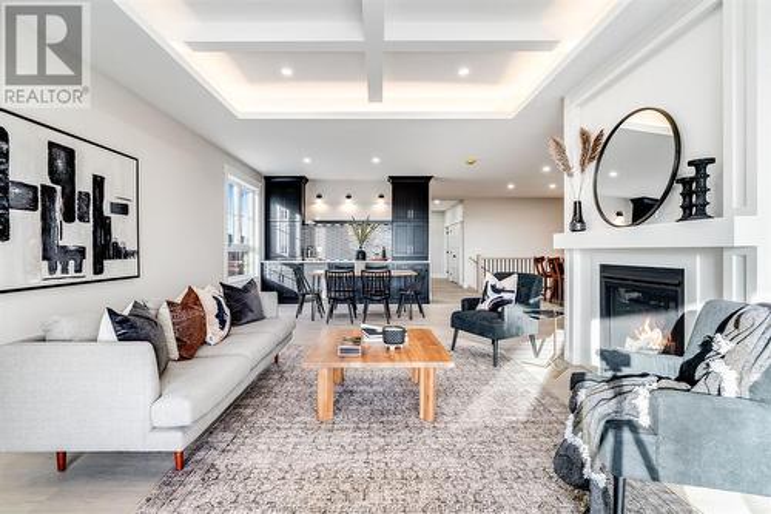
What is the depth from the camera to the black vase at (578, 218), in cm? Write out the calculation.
Opposite edges: (576, 200), (578, 231)
True span across the line of sight ≈ 28.7 cm
Span in the image = √((578 - 576)² + (231 - 200)²) = 31 px
Focal length ≈ 400 px
Depth = focal length × true span / span in the image = 400 × 28.7 / 31 = 370.3 cm
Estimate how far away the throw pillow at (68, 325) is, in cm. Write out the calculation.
Opposite edges: (43, 328), (99, 326)
True span across the line of sight ≈ 29.3 cm
Span in the image = √((99 - 43)² + (328 - 326)²) = 56 px
Depth = focal length × true span / span in the image = 400 × 29.3 / 56 = 209.3 cm
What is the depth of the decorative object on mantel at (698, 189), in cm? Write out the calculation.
Opposite edges: (696, 158), (692, 220)
True span across the line of sight ≈ 35.3 cm
Span in the image = √((696 - 692)² + (220 - 158)²) = 62 px
Depth = focal length × true span / span in the image = 400 × 35.3 / 62 = 227.7 cm
